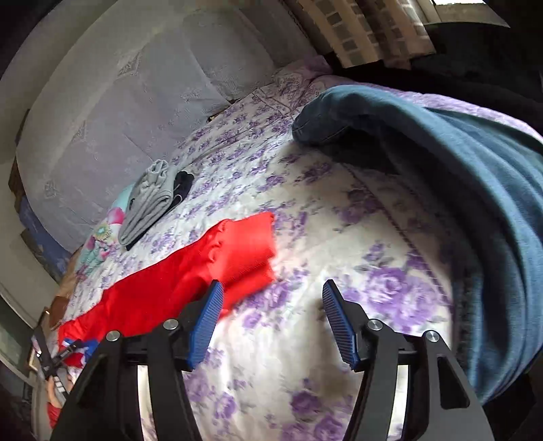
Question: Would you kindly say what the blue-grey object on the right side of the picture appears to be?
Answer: It appears to be a piece of folded or draped blue-grey cloth, possibly a garment.

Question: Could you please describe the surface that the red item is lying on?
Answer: A white and purple floral cover

Question: How far from the camera would you say point (332, 172) is?
Answer: 23 cm

Question: depth of point (419, 232) relative to point (192, 361), how much more
Answer: 6 cm

Question: between the spot located at (248, 248) and point (447, 243) which is further from camera
Answer: the spot located at (248, 248)

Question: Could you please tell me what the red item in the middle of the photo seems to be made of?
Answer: It seems to be made of soft fabric.

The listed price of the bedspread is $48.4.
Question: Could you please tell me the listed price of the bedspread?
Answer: $48.4

